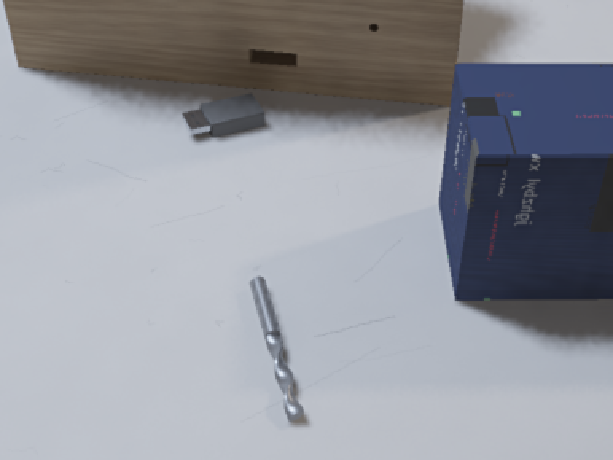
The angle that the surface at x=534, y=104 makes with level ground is 0 deg.
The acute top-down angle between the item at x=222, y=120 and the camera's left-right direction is 22 deg.
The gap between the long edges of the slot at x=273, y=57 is 0.007 meters.
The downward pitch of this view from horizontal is 41 deg.
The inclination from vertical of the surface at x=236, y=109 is 89 deg.
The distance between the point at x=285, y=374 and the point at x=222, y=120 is 0.148 meters.
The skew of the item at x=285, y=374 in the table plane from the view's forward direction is 13 deg.
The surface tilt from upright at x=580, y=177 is 0 deg.
